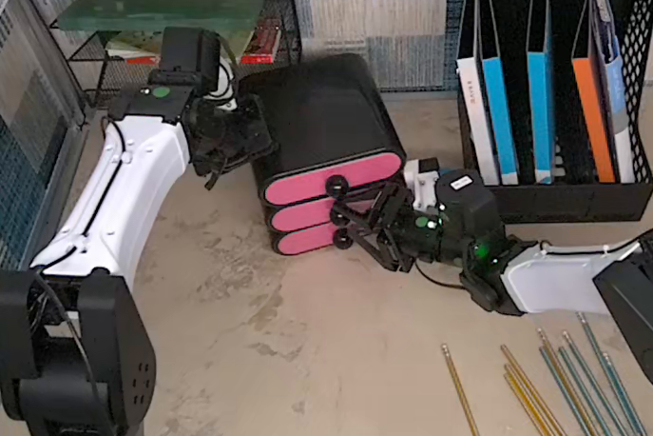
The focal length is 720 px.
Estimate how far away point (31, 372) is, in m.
0.507
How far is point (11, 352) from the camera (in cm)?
50.7
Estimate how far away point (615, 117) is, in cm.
90.8
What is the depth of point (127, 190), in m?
0.575
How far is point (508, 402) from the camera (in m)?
0.902
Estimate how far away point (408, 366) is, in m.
0.932
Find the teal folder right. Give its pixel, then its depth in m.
(540, 84), 0.878 m
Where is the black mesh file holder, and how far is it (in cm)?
(547, 117), 92.3 cm
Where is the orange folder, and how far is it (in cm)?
(602, 146), 97.0 cm
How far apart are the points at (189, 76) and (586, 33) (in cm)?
47.3
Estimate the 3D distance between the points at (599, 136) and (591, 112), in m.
0.045
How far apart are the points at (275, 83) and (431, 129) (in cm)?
29.5
